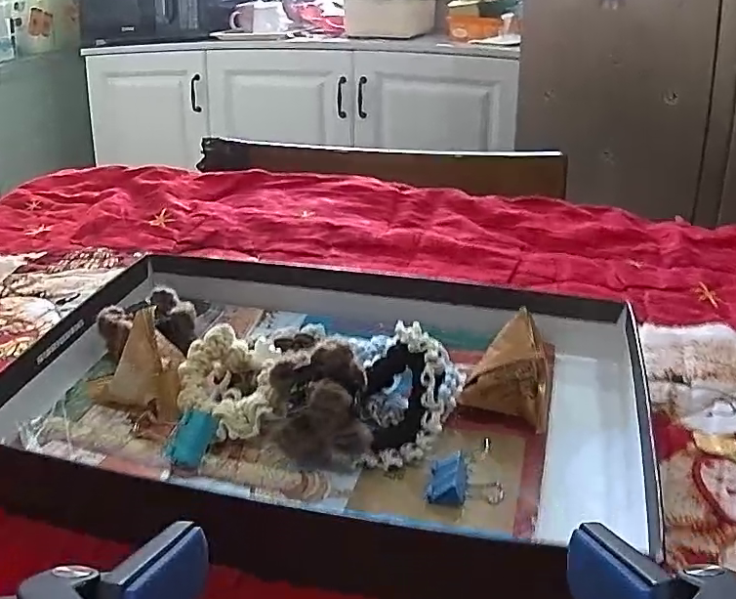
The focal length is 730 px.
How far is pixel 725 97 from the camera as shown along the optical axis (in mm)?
1285

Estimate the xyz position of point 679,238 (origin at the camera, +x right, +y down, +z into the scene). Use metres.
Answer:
(0.271, -0.056, 0.594)

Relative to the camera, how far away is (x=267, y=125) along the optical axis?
200.6cm

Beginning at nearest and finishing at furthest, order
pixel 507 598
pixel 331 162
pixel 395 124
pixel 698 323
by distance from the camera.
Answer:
pixel 507 598 → pixel 698 323 → pixel 331 162 → pixel 395 124

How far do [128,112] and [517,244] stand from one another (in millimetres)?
1851

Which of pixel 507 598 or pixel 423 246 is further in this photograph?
pixel 423 246

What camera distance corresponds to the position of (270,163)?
90.7 centimetres

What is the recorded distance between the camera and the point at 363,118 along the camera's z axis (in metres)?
1.92

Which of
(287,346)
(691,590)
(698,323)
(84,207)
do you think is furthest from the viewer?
(84,207)

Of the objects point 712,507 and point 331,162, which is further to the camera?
point 331,162

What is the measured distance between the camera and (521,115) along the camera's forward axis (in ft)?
4.73

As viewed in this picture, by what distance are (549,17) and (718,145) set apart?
1.398ft

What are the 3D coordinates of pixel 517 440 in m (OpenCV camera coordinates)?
(0.074, 0.069, 0.350)

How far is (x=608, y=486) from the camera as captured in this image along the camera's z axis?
1.040ft

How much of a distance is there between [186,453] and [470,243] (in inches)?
12.43

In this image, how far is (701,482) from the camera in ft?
1.05

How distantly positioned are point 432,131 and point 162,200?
51.12 inches

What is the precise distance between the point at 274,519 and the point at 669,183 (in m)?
1.34

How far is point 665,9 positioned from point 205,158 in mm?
942

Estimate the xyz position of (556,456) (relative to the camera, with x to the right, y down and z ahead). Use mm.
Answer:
(91, 75, 337)

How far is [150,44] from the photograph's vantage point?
79.25 inches

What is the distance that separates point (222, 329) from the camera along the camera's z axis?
38.0cm
